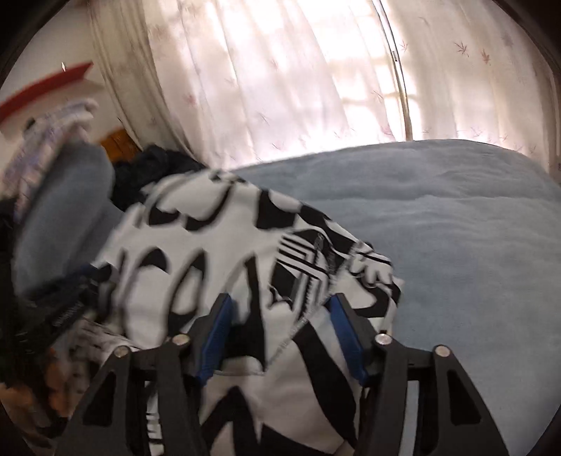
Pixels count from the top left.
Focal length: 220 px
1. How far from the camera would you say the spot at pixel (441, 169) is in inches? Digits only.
17.2
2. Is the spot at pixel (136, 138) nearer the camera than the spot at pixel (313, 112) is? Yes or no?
No
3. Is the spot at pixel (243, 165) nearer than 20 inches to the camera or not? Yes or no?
No
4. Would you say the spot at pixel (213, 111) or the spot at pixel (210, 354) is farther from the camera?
spot at pixel (213, 111)
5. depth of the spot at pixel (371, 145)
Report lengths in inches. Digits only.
27.2
